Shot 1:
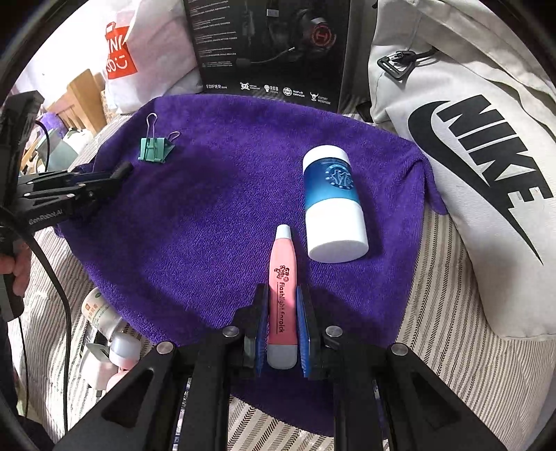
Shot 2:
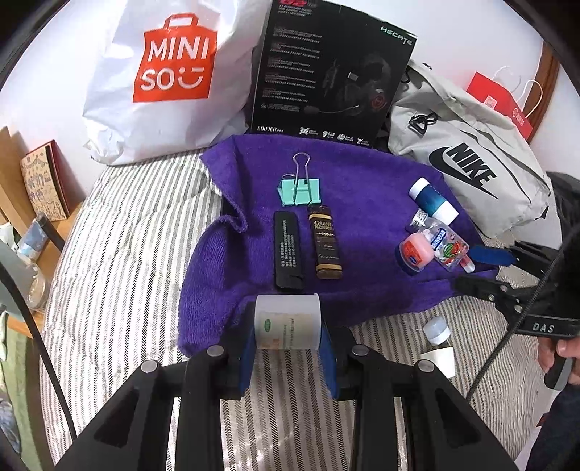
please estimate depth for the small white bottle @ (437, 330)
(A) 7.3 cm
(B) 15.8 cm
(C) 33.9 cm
B
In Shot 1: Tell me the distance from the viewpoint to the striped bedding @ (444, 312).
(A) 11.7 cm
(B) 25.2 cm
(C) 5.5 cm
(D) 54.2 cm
A
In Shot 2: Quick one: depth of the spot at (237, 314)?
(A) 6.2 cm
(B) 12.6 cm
B
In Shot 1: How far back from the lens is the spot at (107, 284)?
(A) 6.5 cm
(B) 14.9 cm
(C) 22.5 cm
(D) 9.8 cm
D
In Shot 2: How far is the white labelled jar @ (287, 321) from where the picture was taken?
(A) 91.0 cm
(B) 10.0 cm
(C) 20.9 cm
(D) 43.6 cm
B
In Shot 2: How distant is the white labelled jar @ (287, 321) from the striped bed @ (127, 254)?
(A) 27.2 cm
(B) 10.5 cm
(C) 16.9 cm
C
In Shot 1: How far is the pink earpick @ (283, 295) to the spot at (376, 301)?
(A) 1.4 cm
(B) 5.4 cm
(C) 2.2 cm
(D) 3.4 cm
B
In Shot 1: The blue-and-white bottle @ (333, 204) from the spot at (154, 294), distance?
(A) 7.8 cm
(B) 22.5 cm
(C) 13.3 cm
C
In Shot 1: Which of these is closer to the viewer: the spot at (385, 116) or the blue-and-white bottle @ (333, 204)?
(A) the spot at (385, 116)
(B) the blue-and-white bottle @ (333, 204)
B
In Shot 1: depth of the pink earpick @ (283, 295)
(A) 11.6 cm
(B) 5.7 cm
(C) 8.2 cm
A
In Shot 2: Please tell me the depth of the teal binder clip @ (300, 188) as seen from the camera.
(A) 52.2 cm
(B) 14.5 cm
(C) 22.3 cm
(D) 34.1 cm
C
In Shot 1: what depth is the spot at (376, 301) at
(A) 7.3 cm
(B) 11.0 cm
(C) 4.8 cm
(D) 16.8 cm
B
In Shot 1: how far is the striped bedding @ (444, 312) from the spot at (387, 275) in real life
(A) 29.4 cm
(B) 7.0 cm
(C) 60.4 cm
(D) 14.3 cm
B
